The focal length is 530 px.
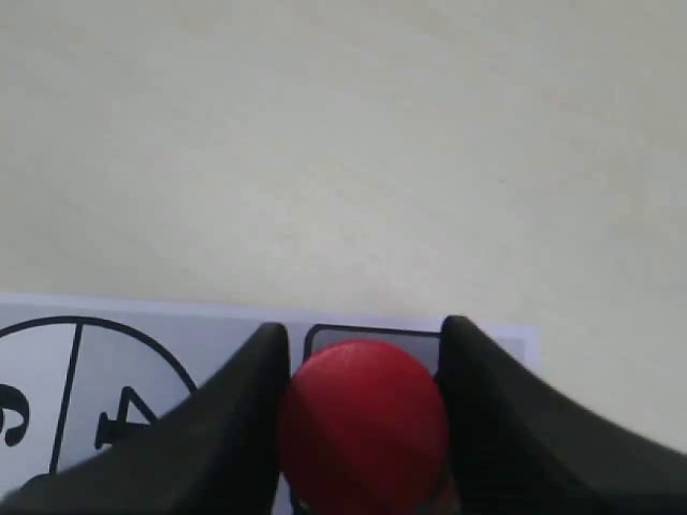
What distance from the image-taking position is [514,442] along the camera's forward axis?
70 mm

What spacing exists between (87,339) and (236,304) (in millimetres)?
51

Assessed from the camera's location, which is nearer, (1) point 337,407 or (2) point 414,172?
(1) point 337,407

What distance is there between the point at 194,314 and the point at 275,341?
7.6 cm

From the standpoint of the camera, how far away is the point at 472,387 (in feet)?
0.302

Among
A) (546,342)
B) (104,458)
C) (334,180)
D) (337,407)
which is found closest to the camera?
(104,458)

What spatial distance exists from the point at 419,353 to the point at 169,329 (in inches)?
3.16

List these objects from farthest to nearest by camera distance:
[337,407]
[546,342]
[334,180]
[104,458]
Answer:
[334,180] → [546,342] → [337,407] → [104,458]

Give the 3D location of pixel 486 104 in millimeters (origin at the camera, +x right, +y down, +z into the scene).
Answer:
(48, -44, 176)

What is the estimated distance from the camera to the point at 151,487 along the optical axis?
2.23 inches

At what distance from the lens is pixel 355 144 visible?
0.179m

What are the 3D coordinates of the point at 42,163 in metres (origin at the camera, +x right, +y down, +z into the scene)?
(-0.109, -0.026, 0.194)

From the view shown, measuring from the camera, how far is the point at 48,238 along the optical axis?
18.6cm

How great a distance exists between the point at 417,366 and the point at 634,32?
0.142 m

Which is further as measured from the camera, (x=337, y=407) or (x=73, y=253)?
(x=73, y=253)

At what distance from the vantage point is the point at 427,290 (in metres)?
0.163

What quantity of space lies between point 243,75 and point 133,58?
0.044 metres

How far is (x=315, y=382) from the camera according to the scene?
0.344 ft

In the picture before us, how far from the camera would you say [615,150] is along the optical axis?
0.546 ft

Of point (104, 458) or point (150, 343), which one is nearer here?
point (104, 458)

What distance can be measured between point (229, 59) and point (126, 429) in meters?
0.131

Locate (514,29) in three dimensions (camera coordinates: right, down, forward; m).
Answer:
(0.059, -0.070, 0.182)

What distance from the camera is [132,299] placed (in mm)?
176
